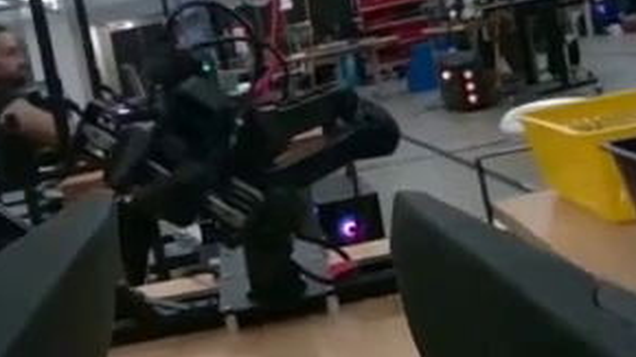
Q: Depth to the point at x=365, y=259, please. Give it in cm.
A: Approximately 83.6 centimeters.
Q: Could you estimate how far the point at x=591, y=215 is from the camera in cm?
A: Approximately 45.6 centimeters.
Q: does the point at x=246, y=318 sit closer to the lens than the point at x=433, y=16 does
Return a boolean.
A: True
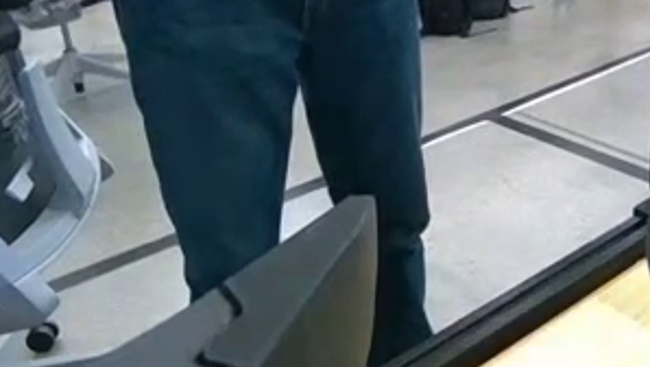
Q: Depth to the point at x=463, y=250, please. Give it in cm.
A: Approximately 182.7 centimeters.
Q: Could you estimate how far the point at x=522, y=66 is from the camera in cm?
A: Approximately 300.1 centimeters.
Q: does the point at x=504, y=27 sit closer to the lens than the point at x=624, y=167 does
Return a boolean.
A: False
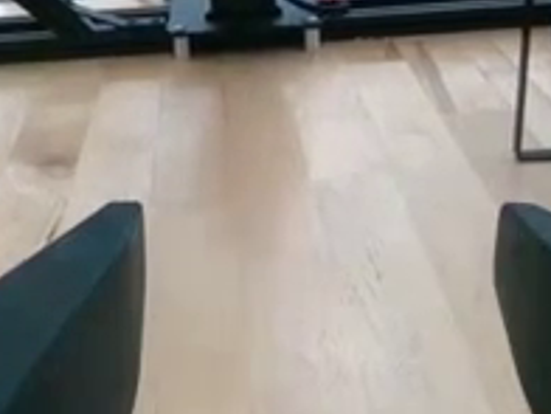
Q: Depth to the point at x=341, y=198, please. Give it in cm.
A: Approximately 51.1 centimeters.
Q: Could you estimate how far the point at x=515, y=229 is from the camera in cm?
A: Approximately 10.4 centimeters.
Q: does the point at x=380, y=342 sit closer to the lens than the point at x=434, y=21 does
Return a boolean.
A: True
